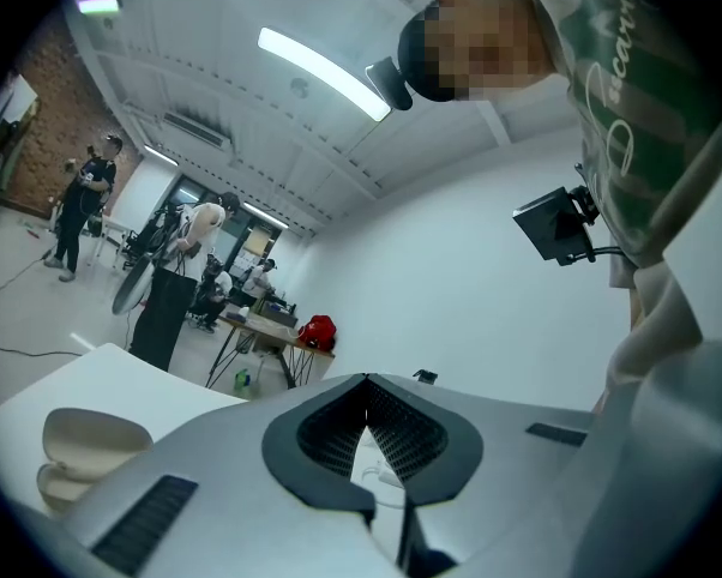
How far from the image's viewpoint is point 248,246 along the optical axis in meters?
3.93

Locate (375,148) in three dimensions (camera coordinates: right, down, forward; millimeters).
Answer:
(176, -1668, 1817)

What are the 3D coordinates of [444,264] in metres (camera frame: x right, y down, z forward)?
(0.542, -0.160, 1.112)

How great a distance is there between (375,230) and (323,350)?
1.47 meters

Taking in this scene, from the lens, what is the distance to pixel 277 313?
269.6 centimetres

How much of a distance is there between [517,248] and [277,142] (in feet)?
10.44

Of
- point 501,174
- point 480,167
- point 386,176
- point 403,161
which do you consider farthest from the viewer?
point 386,176

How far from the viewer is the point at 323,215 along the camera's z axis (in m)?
3.90

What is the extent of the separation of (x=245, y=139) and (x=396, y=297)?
3446mm

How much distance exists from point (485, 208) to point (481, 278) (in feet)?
1.76

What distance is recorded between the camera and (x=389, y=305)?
4.457 feet

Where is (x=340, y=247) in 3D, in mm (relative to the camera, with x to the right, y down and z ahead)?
(-337, -665, 2847)

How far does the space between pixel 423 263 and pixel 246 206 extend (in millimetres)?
4580

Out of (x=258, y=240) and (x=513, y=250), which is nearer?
(x=513, y=250)

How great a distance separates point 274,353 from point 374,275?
2.26 m

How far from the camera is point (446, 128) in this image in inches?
49.87

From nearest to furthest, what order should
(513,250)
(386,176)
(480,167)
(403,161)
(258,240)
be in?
(513,250) < (480,167) < (403,161) < (386,176) < (258,240)

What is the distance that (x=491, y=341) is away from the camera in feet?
2.29

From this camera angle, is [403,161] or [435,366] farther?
[403,161]

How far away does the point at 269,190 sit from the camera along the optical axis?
3243mm

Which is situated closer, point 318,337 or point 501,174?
point 501,174

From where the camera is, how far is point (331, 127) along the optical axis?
1703mm

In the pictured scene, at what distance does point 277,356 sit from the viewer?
272.2cm
